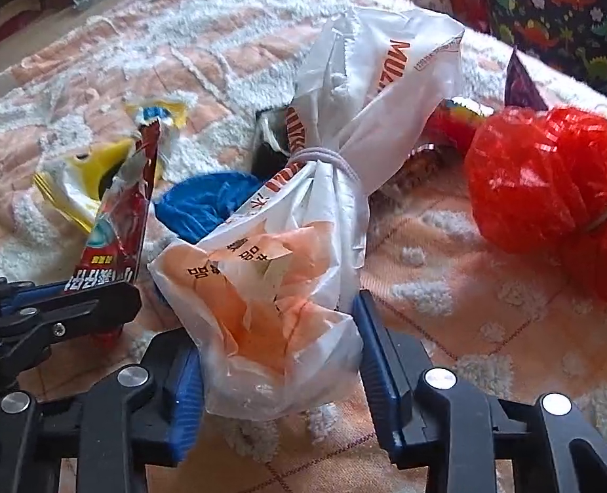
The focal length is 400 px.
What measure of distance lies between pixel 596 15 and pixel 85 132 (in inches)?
41.72

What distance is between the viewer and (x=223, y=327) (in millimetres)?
91

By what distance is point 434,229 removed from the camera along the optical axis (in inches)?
7.00

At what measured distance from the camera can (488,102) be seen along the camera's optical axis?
0.229m

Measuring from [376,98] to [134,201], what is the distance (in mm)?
113

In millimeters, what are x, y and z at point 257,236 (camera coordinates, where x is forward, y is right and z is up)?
(99, -11, 2)

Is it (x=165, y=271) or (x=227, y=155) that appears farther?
(x=227, y=155)

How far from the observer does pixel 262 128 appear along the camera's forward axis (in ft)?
0.724

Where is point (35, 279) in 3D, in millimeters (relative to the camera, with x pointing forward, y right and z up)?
(212, -167, -25)

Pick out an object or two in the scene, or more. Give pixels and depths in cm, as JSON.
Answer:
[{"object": "dinosaur-print basket", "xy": [571, 14], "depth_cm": 69.8}, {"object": "tied red plastic bag", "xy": [583, 217], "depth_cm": 12.6}, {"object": "tied white plastic bag", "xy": [289, 295], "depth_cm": 9.5}]

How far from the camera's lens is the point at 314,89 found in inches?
5.50

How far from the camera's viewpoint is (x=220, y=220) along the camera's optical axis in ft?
0.589

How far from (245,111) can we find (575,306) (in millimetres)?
232

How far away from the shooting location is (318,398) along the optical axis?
0.094m

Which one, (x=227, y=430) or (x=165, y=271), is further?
(x=227, y=430)

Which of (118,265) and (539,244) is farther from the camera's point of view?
(118,265)

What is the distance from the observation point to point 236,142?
0.248 metres

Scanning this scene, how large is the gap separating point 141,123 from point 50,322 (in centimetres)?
14.4
